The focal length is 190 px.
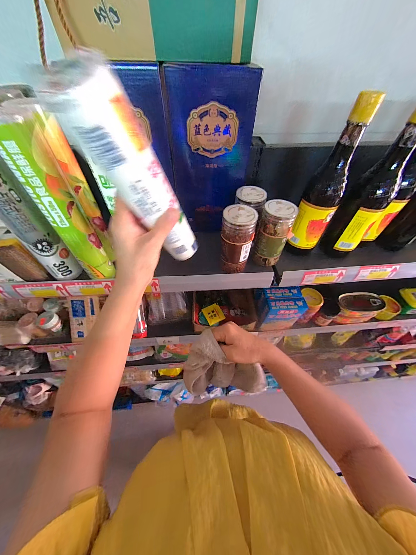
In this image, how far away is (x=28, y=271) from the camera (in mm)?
338

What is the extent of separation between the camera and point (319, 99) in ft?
2.704

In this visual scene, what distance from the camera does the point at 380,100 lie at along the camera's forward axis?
23.9 cm

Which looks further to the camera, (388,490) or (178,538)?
(388,490)

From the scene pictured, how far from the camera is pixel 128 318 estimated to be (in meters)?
0.259

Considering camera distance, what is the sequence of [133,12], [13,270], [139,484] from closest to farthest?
[139,484]
[133,12]
[13,270]

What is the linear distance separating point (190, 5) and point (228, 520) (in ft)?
1.811

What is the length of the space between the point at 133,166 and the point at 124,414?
1.629m

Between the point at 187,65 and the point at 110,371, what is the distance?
1.471 feet

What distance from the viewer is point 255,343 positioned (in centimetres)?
31.8

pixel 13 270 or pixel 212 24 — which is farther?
pixel 13 270

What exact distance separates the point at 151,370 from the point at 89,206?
949mm

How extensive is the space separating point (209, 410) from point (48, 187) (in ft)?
1.567

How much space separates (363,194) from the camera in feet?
1.108

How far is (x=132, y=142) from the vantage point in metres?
0.159

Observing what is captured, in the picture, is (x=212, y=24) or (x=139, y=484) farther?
(x=212, y=24)

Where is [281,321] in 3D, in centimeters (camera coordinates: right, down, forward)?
(21.8, 13.0, 55.7)

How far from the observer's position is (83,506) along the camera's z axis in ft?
0.529

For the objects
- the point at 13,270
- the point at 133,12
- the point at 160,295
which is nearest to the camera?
the point at 133,12

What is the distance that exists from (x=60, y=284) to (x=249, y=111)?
0.445 m

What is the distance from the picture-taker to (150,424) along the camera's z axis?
3.811 feet

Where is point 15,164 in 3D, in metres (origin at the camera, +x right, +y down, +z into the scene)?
(-0.206, -0.121, 0.202)

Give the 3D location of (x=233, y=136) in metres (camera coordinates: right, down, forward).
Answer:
(0.043, -0.242, 0.323)
